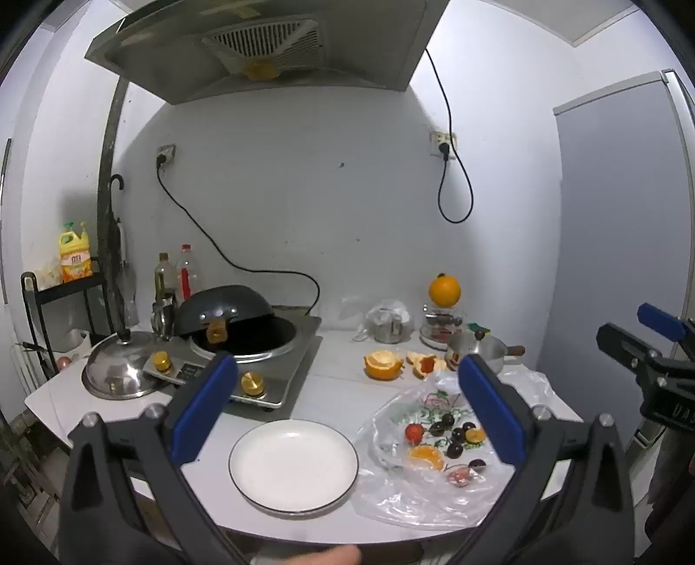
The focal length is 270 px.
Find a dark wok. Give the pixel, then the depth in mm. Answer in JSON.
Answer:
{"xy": [224, 307], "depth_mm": 591}

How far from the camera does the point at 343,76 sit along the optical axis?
0.702m

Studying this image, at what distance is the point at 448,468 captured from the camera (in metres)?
0.318

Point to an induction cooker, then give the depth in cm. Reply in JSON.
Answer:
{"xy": [261, 352], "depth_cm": 51.0}

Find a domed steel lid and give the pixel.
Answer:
(120,370)

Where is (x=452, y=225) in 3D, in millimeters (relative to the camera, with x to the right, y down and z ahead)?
(353, -182, 822)

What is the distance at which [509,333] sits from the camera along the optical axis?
2.943 ft

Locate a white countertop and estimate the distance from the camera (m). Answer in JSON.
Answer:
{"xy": [339, 391], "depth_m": 0.541}

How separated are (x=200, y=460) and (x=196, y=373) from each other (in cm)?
17.2

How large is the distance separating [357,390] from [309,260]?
447mm

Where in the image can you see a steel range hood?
(261, 48)

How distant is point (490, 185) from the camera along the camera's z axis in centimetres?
79.3

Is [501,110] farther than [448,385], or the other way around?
[501,110]

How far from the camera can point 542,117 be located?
2.370 feet

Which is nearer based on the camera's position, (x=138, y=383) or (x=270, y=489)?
(x=270, y=489)

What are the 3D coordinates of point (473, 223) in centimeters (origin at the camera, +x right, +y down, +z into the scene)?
(43.5, -19.6, 82.0)

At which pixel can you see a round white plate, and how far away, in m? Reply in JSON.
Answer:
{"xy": [293, 464], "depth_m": 0.326}

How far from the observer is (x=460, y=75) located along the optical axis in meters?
0.707

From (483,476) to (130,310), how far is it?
125.6 centimetres

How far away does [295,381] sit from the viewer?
572mm

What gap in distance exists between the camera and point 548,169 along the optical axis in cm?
76.9

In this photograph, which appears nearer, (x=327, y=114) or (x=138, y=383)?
(x=138, y=383)

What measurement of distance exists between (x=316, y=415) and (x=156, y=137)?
3.696ft
